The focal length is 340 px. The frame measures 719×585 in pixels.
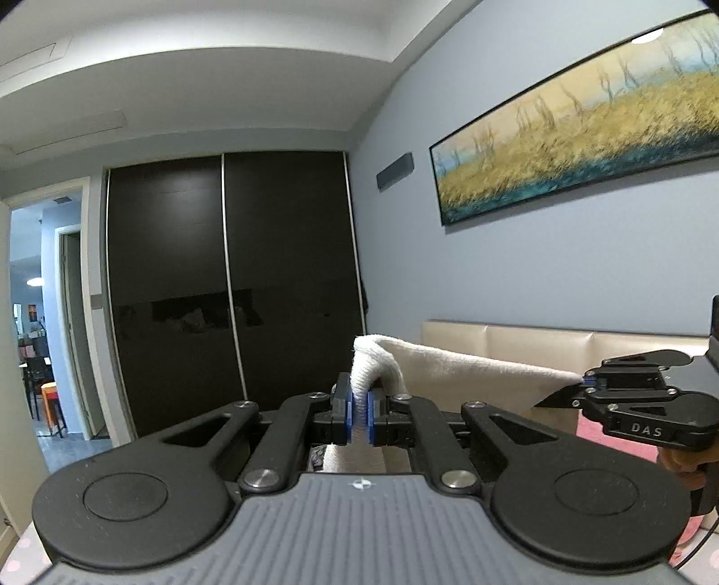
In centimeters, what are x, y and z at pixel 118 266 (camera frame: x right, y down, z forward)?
(-140.6, -23.9, 161.9)

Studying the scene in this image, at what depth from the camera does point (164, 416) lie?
5.460ft

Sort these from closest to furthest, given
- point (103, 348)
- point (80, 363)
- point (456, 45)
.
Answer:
point (456, 45)
point (103, 348)
point (80, 363)

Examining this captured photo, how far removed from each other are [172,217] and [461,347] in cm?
168.7

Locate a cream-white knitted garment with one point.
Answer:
(454, 365)

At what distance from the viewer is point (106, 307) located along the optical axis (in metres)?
1.595

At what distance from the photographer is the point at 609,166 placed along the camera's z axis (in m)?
0.658

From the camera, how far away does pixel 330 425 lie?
0.097 m

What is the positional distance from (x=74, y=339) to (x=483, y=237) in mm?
2867

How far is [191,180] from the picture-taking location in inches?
69.81

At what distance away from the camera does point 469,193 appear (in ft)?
3.819

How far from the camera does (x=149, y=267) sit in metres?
1.688

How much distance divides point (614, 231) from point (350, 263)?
5.132 ft

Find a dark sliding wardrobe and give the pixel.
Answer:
[234, 279]

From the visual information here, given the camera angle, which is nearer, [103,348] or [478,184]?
[478,184]

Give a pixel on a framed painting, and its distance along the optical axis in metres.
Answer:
(575, 126), 0.711 metres

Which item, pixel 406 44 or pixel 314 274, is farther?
pixel 314 274

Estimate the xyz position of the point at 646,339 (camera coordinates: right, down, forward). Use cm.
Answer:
(70.5, 7.9, 62.7)

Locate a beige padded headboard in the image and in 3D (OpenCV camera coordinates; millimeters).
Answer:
[562,342], at (566, 99, 845)

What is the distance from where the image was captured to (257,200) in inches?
75.24

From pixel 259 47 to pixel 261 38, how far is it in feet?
0.176
